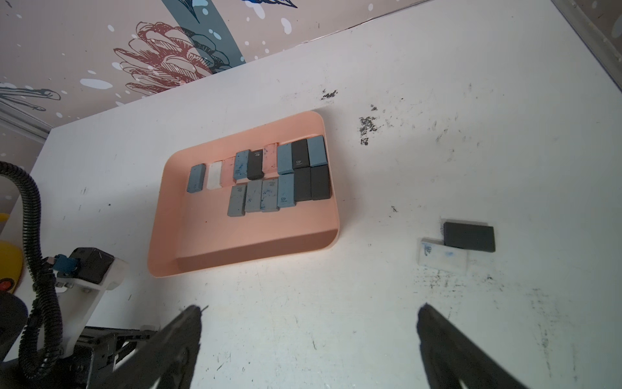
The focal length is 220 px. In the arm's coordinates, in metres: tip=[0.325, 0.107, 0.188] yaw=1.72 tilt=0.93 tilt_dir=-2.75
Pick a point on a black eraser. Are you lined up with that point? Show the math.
Black eraser: at (469, 236)
Going straight down, the gripper lands at: (356, 307)
Error right in the picture ≈ 0.125 m
Error up in the picture ≈ 0.067 m
Picture right, in the arm's axes = (cos(yaw), sin(yaw)) = (cos(1.72), sin(1.72)) = (-0.149, 0.989)
Picture up, in the arm's axes = (-sin(yaw), cos(yaw)) = (-0.989, -0.149)
Move = error right * picture right + error up * picture up = 0.125 * (-0.149, 0.989) + 0.067 * (-0.989, -0.149) = (-0.085, 0.114) m
Goal = tip + move = (0.325, 0.107) + (-0.085, 0.114) = (0.240, 0.221) m
Length of the move = sqrt((-0.085)^2 + 0.114^2) = 0.142 m
Lined up (within 0.02 m)? 0.142 >= 0.02, so no
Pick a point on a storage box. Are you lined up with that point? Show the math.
Storage box: at (236, 242)
Going straight down, the gripper lands at: (356, 307)
Error right in the picture ≈ -0.165 m
Error up in the picture ≈ 0.076 m
Picture right, in the arm's axes = (cos(yaw), sin(yaw)) = (cos(1.72), sin(1.72)) = (-0.149, 0.989)
Picture up, in the arm's axes = (-sin(yaw), cos(yaw)) = (-0.989, -0.149)
Move = error right * picture right + error up * picture up = -0.165 * (-0.149, 0.989) + 0.076 * (-0.989, -0.149) = (-0.051, -0.175) m
Goal = tip + move = (0.325, 0.107) + (-0.051, -0.175) = (0.274, -0.068) m
Length of the move = sqrt((-0.051)^2 + (-0.175)^2) = 0.182 m
Lined up (within 0.02 m)? 0.182 >= 0.02, so no
